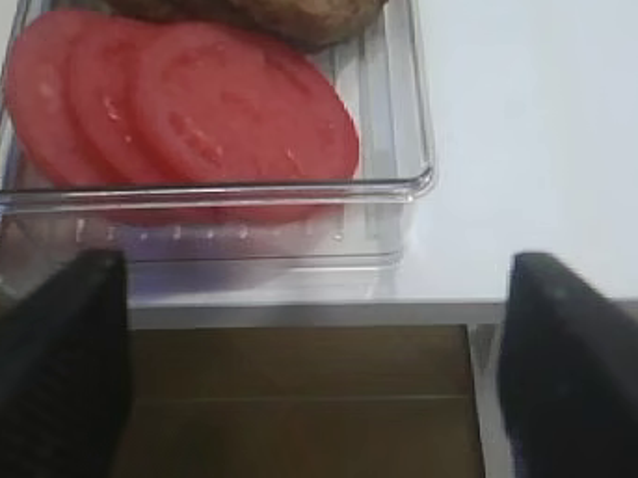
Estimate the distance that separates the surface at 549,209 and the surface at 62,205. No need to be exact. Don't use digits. Sixteen centimetres.
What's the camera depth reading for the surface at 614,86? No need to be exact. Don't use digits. Thirty-four centimetres.
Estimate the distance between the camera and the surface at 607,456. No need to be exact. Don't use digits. Nine centimetres.
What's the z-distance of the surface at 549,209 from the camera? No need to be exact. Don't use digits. Thirty-one centimetres.
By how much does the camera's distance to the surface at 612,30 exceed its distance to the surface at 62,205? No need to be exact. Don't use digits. Nine centimetres.
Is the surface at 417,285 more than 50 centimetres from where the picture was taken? No.
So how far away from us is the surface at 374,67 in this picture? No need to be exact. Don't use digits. Thirty-four centimetres.
